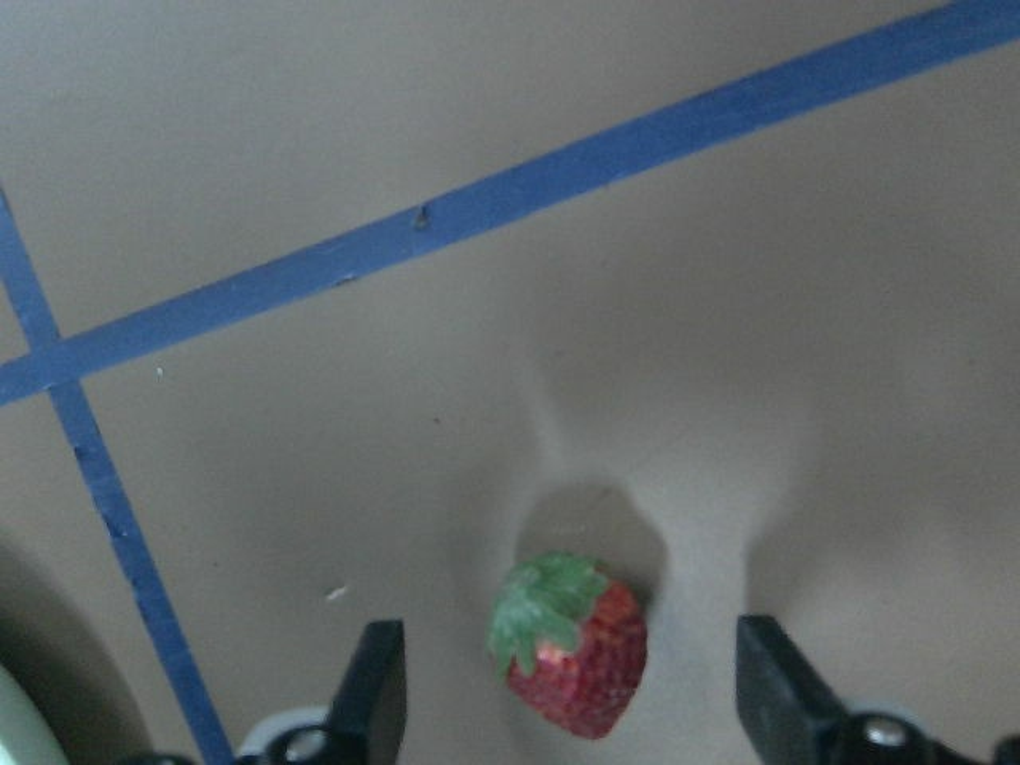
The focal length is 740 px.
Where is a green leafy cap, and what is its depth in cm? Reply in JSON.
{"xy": [550, 590], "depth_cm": 15.4}
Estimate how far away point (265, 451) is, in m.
0.173
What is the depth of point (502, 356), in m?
0.157
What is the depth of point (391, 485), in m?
0.168
